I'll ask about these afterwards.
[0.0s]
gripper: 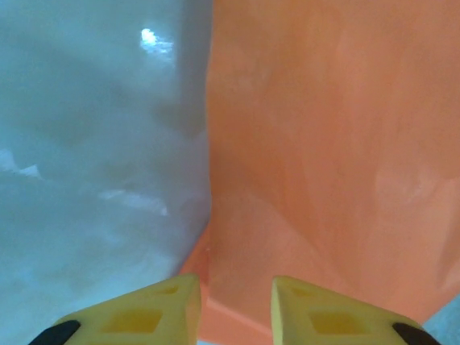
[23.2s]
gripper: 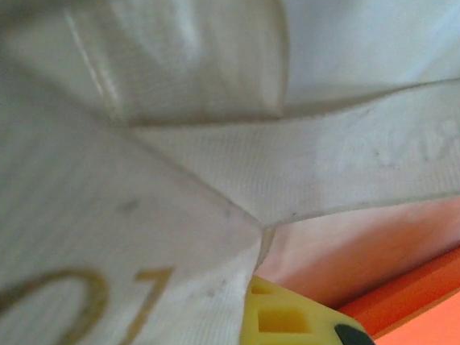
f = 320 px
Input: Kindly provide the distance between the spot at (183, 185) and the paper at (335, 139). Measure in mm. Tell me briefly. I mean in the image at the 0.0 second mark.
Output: Approximately 70 millimetres.
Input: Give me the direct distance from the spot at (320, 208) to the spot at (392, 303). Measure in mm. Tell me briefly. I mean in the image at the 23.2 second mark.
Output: Looks like 84 millimetres.
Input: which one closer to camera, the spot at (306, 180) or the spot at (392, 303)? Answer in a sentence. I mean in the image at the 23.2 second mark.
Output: It's the spot at (306, 180).
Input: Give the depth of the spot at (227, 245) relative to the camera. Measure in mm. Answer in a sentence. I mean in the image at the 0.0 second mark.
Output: The spot at (227, 245) sits about 142 millimetres away.
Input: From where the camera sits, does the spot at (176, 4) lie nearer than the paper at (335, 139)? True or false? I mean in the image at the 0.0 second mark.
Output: true
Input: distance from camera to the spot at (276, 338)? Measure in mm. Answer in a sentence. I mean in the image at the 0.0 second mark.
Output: I'd say 86 millimetres.
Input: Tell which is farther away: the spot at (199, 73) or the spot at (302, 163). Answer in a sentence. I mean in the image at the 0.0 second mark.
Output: The spot at (302, 163) is farther.
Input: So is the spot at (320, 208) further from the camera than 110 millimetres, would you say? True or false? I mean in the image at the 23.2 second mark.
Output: false
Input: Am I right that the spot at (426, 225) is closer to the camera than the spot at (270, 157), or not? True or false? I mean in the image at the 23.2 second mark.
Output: false
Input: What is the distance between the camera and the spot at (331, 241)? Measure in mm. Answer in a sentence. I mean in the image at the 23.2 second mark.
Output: I'd estimate 99 millimetres.
